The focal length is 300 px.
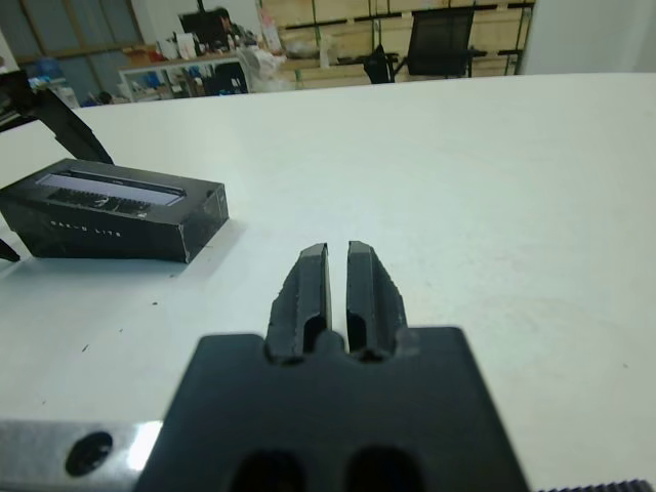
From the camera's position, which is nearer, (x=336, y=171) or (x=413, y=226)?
(x=413, y=226)

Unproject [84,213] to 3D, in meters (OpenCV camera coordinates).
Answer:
(-0.139, -0.027, 0.164)

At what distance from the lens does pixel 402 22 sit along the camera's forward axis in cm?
224.5

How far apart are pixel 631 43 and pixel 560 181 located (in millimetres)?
2679

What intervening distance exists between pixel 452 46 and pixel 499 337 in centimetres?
255.3

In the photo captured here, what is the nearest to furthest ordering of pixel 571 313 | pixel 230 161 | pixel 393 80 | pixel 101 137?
1. pixel 571 313
2. pixel 230 161
3. pixel 101 137
4. pixel 393 80

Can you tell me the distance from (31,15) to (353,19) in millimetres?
3706

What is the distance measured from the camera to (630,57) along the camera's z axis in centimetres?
184.4

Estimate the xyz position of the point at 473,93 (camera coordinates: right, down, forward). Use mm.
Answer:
(203, -257, 460)

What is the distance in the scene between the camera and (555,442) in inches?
3.34

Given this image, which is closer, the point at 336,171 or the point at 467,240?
the point at 467,240

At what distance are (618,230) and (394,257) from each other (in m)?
0.122

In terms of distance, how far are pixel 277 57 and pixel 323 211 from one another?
290.8cm

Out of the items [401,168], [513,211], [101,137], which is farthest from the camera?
[101,137]

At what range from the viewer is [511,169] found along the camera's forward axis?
0.233 m

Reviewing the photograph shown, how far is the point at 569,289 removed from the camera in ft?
0.429

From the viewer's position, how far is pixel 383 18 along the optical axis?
2288mm

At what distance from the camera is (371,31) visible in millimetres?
2446

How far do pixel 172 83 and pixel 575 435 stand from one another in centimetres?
491.8

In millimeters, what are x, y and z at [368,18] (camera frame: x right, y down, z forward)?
(237, -1957, 2422)

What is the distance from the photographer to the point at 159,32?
3827mm

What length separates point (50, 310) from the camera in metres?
0.148

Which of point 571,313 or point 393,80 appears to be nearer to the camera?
point 571,313
